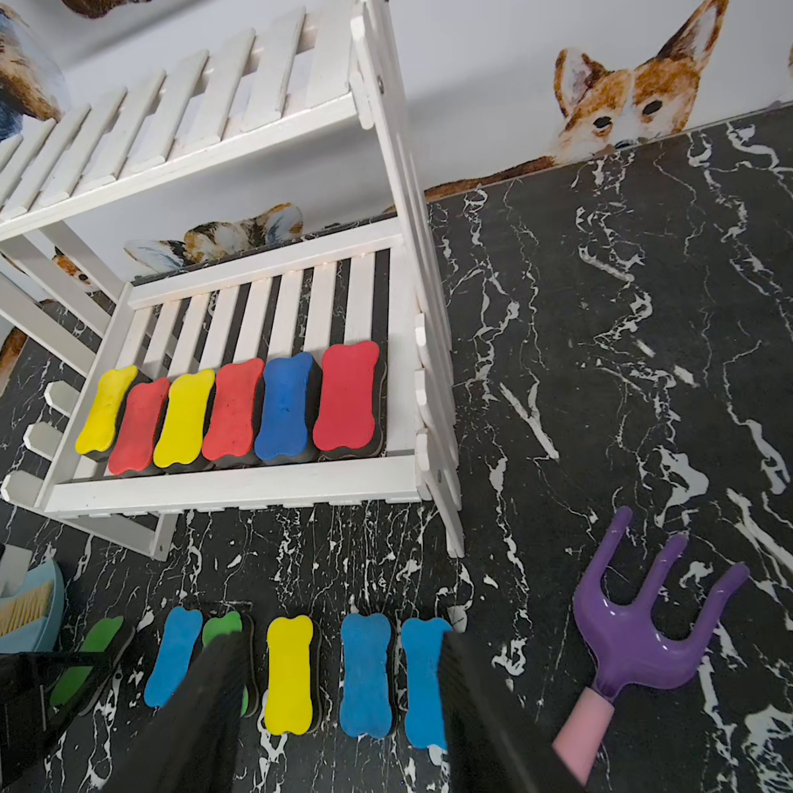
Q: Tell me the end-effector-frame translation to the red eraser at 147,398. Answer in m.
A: The gripper should go 0.147 m left, 0.057 m down and 0.233 m forward.
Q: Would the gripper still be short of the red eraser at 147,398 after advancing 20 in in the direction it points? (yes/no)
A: No.
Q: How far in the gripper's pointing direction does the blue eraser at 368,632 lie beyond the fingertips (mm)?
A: 159 mm more.
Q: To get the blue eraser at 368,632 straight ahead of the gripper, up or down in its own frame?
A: Shift down.
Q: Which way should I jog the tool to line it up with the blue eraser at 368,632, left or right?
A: Going by the photo, right.
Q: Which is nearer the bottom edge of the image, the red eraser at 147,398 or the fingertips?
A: The fingertips are closer to the bottom edge than the red eraser at 147,398.
